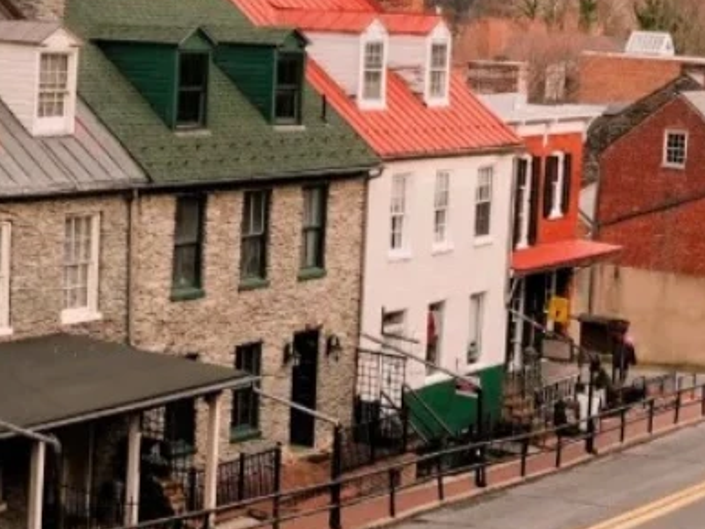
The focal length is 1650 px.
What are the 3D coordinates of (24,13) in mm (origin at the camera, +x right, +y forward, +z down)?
(-5839, 29585, -4477)

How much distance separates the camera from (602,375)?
4230 centimetres

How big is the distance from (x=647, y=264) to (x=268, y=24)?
22964 millimetres

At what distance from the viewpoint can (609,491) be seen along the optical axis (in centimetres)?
3127

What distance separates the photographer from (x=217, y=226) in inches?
1175

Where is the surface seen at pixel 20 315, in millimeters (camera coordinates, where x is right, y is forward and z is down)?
(-5139, 25985, 780)

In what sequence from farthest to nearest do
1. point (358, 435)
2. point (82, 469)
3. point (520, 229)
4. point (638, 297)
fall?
point (638, 297), point (520, 229), point (358, 435), point (82, 469)

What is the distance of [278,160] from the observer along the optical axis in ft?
103

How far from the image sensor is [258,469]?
97.9ft

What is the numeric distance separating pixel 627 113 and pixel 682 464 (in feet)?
79.9

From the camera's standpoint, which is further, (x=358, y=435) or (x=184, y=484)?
(x=358, y=435)

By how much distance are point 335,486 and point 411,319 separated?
10.5m

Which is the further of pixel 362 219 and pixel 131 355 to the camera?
pixel 362 219

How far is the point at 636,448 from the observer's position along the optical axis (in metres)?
36.9

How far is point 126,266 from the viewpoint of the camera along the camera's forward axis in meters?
27.9

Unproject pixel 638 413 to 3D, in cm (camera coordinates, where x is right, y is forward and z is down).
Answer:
(710, 4090, 369)

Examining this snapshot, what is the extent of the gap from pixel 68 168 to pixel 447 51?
46.9 feet

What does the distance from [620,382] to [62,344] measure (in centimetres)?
2014

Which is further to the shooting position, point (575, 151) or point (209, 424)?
point (575, 151)

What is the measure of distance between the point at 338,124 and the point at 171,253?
21.3 ft

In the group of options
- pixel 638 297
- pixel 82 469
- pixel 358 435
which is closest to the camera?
pixel 82 469

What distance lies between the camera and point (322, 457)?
32979 millimetres

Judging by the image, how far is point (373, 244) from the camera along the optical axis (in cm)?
3450
